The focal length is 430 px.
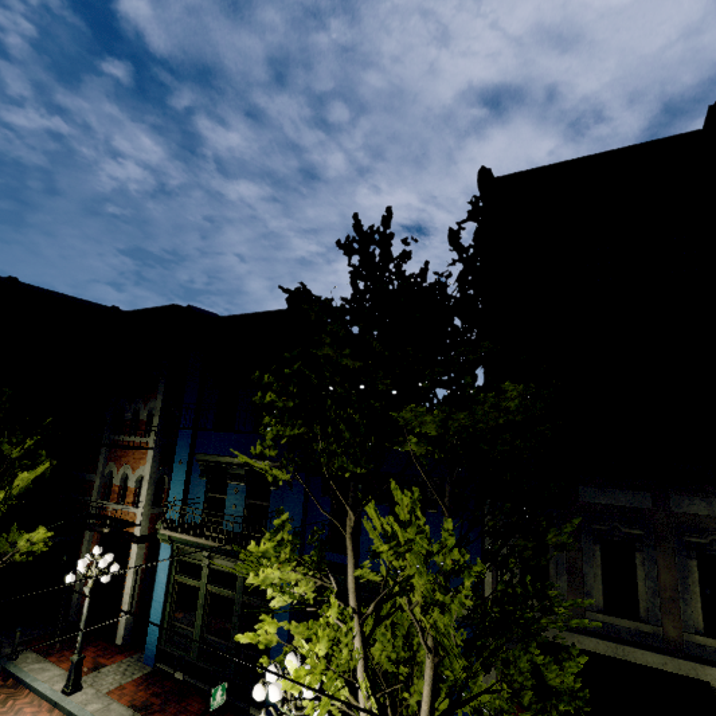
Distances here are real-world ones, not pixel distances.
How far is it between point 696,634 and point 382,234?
927cm

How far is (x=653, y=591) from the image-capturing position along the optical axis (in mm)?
8370

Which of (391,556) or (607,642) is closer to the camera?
(391,556)

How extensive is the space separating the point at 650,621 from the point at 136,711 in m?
12.7

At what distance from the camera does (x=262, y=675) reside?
1240cm

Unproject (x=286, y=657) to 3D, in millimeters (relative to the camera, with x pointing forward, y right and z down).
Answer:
(7531, -1160, 4951)

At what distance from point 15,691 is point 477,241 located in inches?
672

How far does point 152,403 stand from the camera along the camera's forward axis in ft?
56.3

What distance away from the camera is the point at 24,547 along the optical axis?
48.1 ft

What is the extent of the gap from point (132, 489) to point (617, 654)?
1590 centimetres

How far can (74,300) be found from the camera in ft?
77.2

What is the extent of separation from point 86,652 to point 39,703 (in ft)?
8.15

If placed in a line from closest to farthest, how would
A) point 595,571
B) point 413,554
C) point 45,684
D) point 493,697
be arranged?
1. point 413,554
2. point 493,697
3. point 595,571
4. point 45,684

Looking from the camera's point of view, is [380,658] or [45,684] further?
[45,684]

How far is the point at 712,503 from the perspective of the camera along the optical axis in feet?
26.2

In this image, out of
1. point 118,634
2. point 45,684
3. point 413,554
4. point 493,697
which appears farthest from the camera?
point 118,634

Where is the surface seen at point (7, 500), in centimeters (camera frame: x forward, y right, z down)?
(1328, -1023, 409)

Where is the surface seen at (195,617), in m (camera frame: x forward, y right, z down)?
(13.92, -4.95, 7.89)

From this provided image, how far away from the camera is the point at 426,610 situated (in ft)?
19.6

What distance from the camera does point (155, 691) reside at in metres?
12.9

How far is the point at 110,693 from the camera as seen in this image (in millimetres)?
12727

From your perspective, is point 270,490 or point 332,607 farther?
point 270,490

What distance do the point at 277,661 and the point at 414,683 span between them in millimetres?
2419
